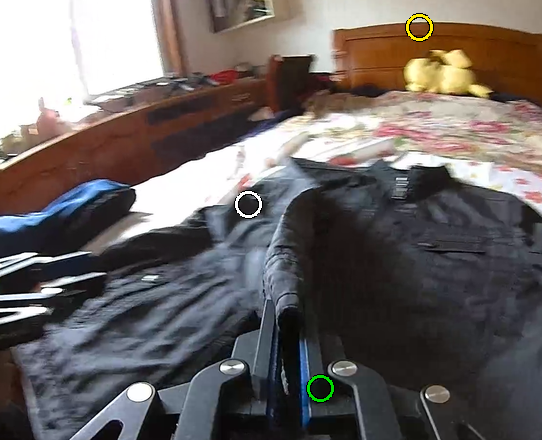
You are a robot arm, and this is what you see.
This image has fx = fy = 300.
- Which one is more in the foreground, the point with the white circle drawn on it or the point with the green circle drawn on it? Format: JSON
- {"value": "point with the green circle drawn on it"}
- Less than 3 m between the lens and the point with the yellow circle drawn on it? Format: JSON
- {"value": true}
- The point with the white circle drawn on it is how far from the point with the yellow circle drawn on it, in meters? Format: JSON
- {"value_m": 1.680}
